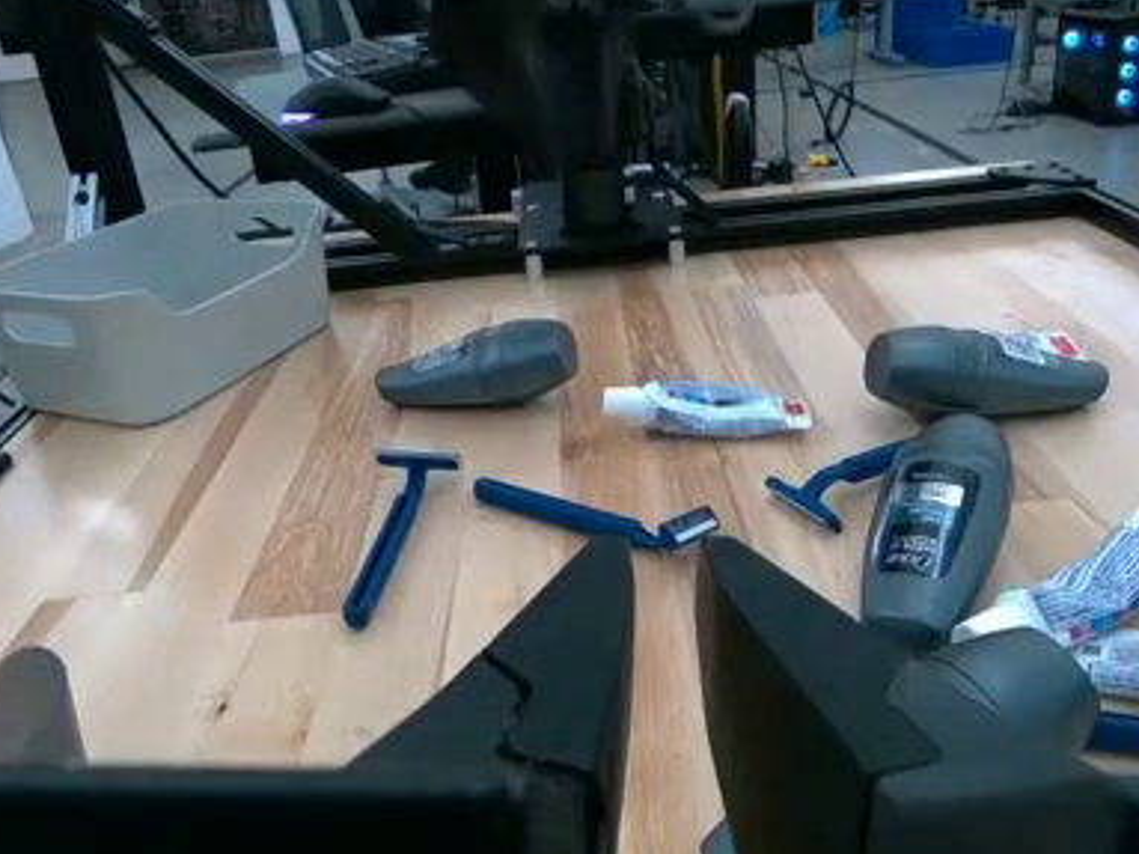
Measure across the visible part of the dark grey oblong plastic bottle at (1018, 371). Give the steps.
Physical span ≈ 11.5 cm
Edges: (866, 371), (1104, 371)
Span in the image = 1104 − 866 = 238 px
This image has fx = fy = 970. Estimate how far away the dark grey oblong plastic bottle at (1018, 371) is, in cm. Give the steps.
Distance from the camera = focal length × physical span / span in the image = 970 × 11.5 / 238 = 46.9 cm
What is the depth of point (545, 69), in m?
0.448
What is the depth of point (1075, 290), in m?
0.609
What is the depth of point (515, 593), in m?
0.382
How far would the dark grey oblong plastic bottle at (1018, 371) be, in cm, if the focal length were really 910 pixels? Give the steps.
Distance from the camera = focal length × physical span / span in the image = 910 × 11.5 / 238 = 44.0 cm
